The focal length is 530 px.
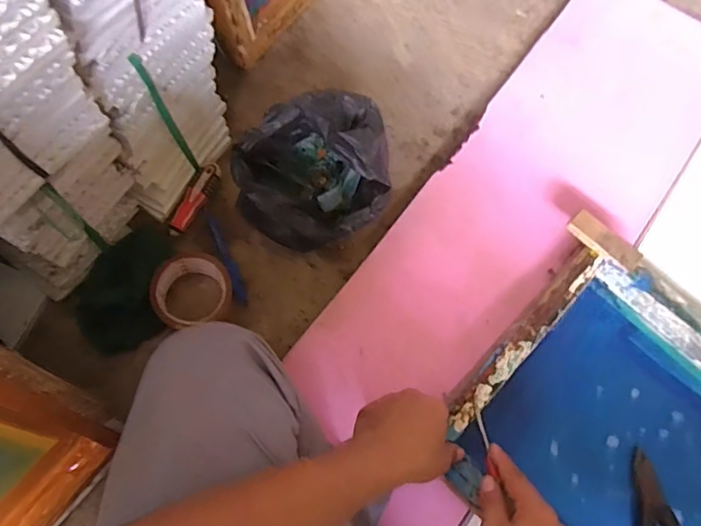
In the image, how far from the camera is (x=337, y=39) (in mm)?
800

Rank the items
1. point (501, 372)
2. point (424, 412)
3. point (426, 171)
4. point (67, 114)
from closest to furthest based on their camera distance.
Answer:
point (67, 114), point (424, 412), point (501, 372), point (426, 171)

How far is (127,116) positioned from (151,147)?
0.072m

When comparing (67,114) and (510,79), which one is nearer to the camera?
(67,114)

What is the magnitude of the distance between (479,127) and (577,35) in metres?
0.229

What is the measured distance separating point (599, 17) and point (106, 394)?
0.884 m

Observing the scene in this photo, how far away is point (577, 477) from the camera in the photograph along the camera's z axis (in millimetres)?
641

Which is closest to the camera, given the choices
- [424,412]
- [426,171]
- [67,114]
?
[67,114]

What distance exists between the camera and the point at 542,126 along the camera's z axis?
2.565ft

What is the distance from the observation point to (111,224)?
62.1 cm

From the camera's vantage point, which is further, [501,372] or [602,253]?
[602,253]

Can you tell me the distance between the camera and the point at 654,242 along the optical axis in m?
0.752

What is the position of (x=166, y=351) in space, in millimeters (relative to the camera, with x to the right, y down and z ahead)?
(-178, 85, 489)

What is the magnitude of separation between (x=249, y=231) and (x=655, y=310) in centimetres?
51.9

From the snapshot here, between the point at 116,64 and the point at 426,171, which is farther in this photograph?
the point at 426,171

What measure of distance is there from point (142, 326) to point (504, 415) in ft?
1.480

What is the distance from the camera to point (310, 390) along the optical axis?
629 millimetres

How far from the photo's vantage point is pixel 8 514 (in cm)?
50.4

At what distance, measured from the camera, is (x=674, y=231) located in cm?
76.2

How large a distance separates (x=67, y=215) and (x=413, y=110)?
0.494 metres

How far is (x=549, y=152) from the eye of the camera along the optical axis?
769 millimetres

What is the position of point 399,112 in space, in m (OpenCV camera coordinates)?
(0.066, -0.215, 0.784)

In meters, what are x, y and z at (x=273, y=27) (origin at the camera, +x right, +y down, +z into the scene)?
(-0.113, -0.335, 0.760)
